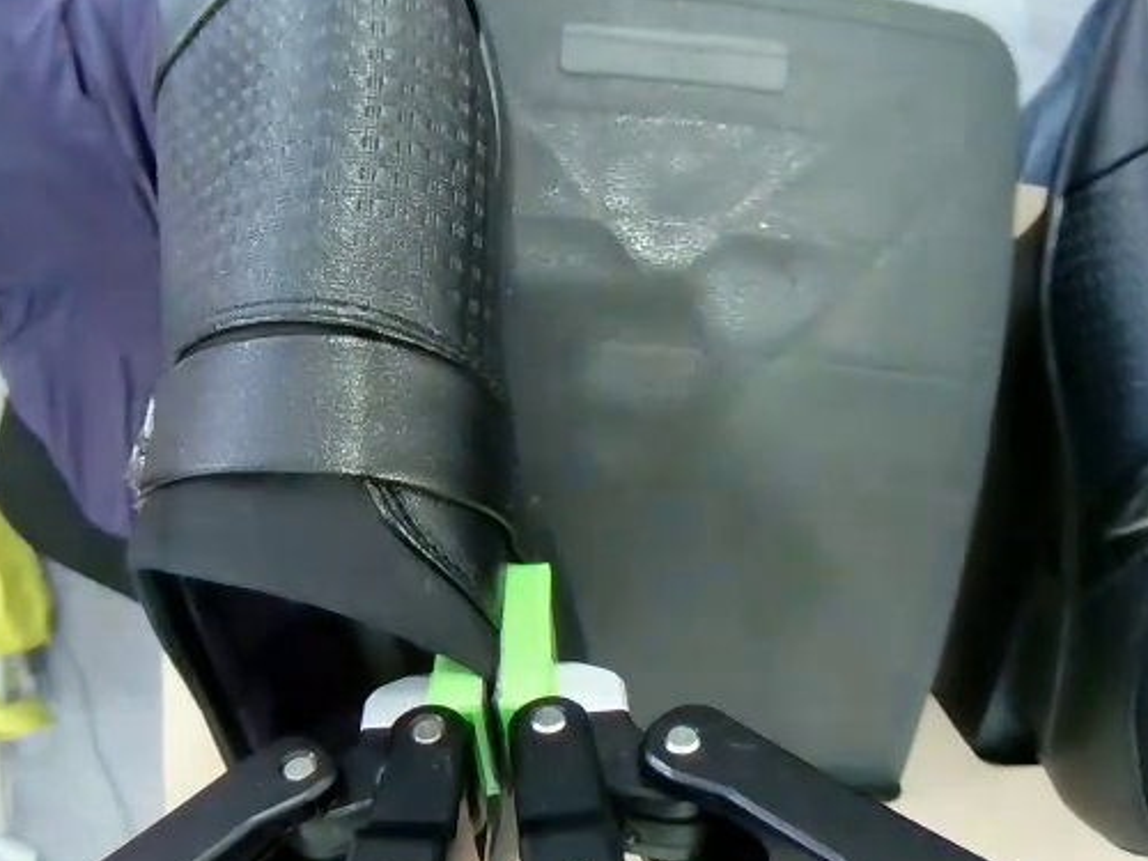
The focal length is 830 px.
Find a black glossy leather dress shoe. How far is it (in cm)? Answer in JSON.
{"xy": [320, 545], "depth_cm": 11.0}
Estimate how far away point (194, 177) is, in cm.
13.9
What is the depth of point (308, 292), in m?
0.121
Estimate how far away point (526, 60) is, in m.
0.220
